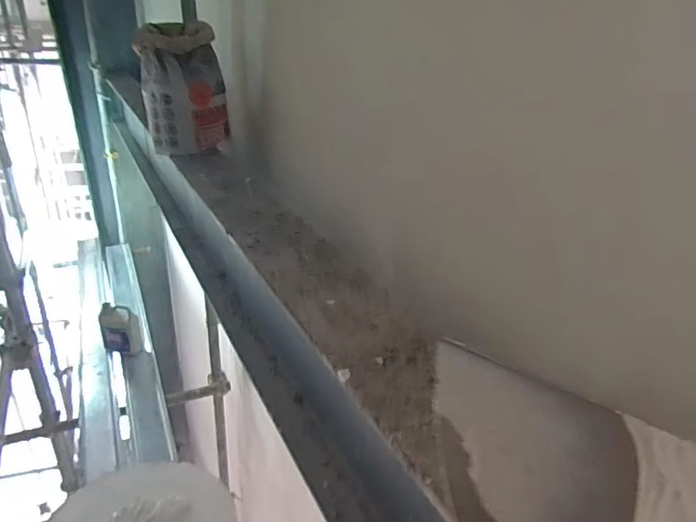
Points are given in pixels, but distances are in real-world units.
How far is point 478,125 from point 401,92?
0.15m

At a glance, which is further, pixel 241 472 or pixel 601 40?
pixel 241 472

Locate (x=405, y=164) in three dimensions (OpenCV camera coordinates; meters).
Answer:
(0.108, -0.179, 0.928)

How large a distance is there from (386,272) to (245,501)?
196.8 cm

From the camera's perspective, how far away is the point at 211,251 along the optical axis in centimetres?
133.9

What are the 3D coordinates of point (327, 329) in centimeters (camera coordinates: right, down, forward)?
(-2.6, 8.5, 62.0)

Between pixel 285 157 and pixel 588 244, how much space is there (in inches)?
34.28

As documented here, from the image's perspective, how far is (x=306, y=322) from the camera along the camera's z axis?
62.3 cm

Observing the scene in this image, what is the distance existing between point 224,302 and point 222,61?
0.91 m

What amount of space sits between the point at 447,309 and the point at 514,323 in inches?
4.65

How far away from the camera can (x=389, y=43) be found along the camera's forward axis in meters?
0.91

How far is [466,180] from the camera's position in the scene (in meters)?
0.91

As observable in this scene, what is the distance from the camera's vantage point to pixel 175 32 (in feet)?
4.68

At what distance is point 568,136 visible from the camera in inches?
33.29

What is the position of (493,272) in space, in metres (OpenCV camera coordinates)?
(0.262, 0.021, 0.894)

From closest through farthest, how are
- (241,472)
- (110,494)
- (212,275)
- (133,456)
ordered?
(212,275)
(110,494)
(133,456)
(241,472)

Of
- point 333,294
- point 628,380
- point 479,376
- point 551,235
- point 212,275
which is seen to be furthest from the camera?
point 212,275

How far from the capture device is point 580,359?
2.696 ft

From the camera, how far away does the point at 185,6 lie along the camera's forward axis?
5.262 ft

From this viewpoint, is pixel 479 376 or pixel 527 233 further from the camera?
pixel 527 233

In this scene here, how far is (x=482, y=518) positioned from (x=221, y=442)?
240.5 cm

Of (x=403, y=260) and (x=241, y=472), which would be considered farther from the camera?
(x=241, y=472)

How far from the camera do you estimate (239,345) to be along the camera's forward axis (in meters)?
1.01
